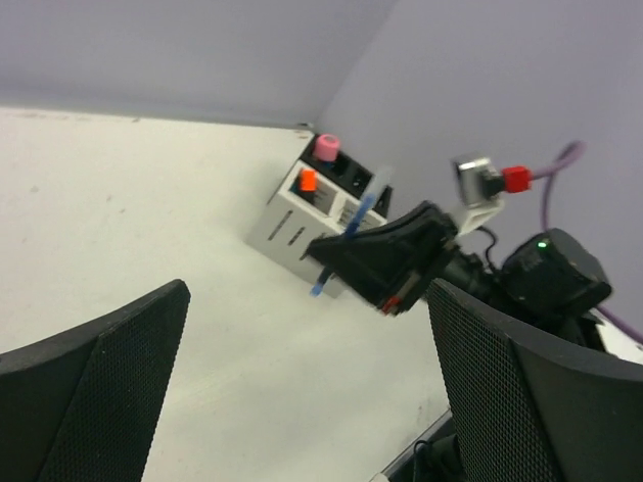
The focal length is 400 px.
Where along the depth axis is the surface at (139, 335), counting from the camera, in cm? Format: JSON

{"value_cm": 11.2}

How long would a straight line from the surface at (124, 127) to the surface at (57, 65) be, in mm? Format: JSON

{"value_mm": 123}

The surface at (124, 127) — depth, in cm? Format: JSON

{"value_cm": 68.6}

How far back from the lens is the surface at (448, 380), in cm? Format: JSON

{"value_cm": 12.9}

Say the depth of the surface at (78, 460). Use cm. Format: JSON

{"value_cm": 8.4}

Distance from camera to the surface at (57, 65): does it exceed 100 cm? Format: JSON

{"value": false}

